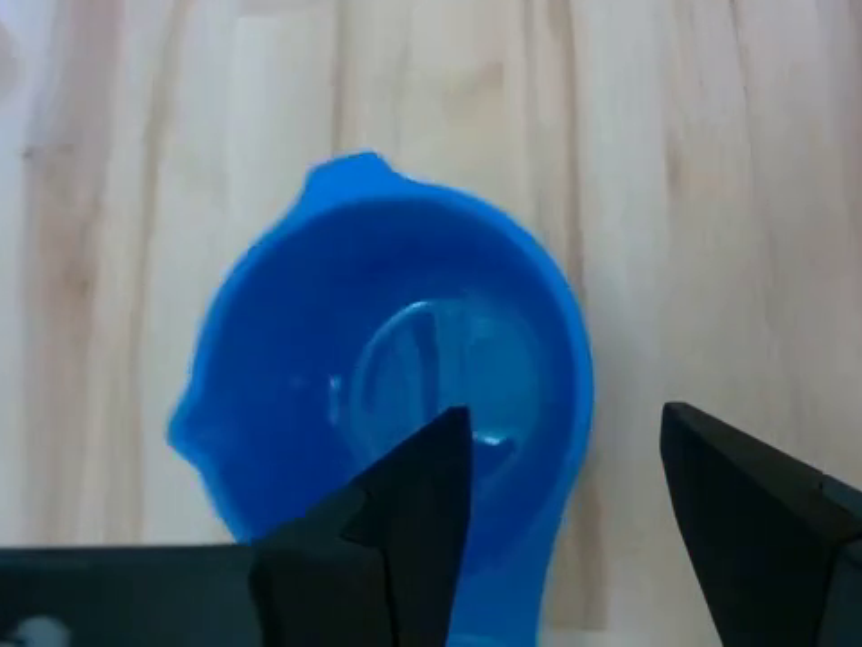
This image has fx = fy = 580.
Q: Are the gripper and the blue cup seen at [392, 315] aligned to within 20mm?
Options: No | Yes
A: No
